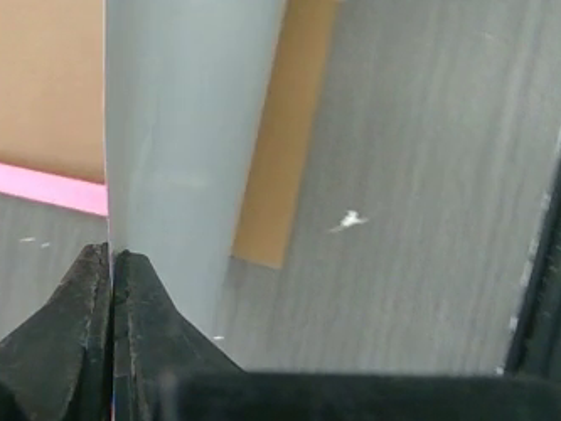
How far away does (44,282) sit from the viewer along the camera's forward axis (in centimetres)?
54.1

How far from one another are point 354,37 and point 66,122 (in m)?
0.21

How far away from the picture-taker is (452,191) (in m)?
0.45

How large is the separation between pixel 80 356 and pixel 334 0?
1.309ft

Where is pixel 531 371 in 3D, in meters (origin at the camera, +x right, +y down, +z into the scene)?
(0.136, 0.089, 0.450)

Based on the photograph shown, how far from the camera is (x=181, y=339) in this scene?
9.3 centimetres

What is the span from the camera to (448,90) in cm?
44.3

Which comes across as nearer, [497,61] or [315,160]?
[497,61]

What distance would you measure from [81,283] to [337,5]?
372 mm

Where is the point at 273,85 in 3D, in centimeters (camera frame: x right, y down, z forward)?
(-0.6, -8.0, 46.9)

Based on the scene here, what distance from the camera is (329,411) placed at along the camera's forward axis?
0.04 meters

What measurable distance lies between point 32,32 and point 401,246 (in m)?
0.30

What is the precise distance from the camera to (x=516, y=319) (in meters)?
0.45

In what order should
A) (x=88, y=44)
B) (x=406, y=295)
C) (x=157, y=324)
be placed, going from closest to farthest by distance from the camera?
(x=157, y=324) < (x=406, y=295) < (x=88, y=44)

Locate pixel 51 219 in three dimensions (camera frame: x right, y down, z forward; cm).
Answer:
(-17.3, 0.8, 53.1)

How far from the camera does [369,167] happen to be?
46.1 cm

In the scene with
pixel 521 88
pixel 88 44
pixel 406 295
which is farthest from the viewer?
pixel 88 44

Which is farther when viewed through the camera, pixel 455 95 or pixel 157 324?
pixel 455 95

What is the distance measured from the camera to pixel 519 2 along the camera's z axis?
427 millimetres

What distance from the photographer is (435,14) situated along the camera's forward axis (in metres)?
0.44

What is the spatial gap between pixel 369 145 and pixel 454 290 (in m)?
0.10

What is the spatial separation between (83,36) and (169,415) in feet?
1.66
